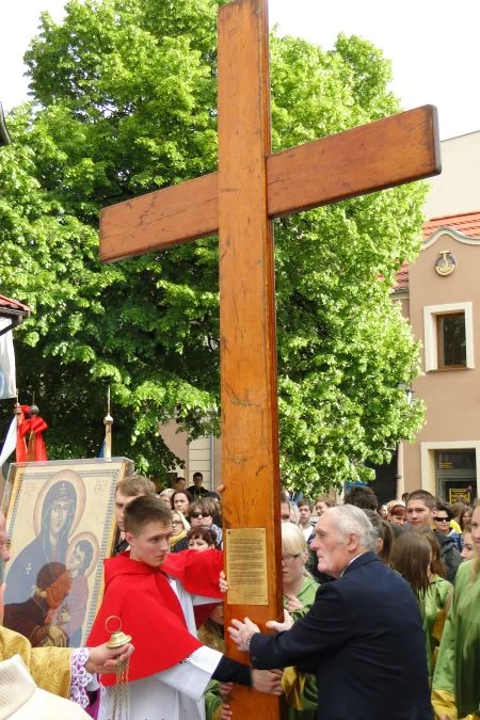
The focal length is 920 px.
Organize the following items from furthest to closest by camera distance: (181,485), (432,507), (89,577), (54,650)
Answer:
1. (181,485)
2. (432,507)
3. (89,577)
4. (54,650)

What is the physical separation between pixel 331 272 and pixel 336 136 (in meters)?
14.3

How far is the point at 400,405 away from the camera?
61.0ft

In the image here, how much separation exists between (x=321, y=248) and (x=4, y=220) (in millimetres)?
5841

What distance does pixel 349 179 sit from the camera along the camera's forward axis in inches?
142

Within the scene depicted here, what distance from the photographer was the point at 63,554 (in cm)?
563

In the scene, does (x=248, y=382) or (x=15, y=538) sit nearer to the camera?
(x=248, y=382)

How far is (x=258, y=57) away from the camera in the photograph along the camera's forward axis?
3.86m

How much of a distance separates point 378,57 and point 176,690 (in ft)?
62.5

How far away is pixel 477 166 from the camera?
2575 centimetres

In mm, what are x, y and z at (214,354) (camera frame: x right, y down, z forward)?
(-476, -101, 17422)

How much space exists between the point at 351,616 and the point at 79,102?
1608 cm

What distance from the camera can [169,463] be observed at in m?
18.0

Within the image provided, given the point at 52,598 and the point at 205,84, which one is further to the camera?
the point at 205,84

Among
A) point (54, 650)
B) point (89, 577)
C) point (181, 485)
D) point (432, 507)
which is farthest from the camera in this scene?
point (181, 485)

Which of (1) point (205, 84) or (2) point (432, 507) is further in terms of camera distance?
(1) point (205, 84)

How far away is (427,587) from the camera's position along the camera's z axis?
16.3 feet

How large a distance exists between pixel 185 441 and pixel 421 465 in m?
6.93

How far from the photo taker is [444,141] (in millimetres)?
25891

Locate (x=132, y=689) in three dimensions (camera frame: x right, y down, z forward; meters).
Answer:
(-0.46, 1.40, 3.90)

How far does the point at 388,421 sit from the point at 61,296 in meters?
7.11

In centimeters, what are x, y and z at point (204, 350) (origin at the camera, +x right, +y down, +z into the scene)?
(-67, -18, 1728)

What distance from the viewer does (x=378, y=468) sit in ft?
75.4
